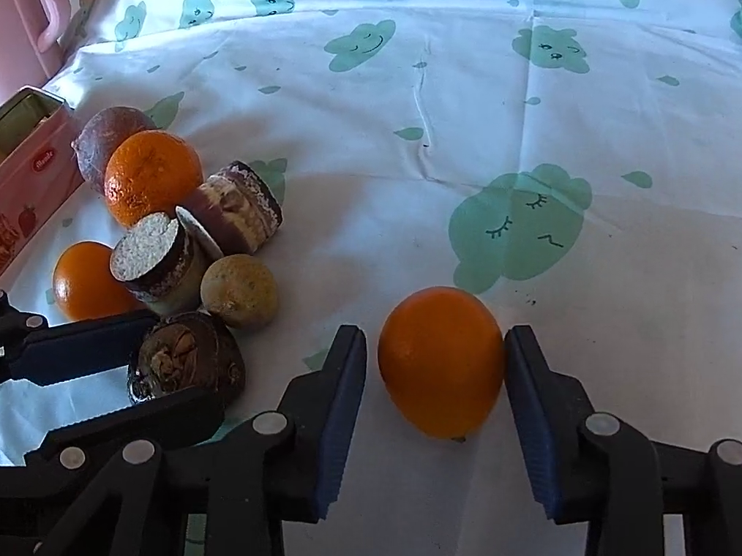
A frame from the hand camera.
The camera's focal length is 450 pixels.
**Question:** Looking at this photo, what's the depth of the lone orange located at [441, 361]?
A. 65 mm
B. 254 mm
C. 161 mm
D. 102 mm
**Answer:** D

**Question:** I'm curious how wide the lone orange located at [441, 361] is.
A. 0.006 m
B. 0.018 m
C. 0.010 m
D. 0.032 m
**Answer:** D

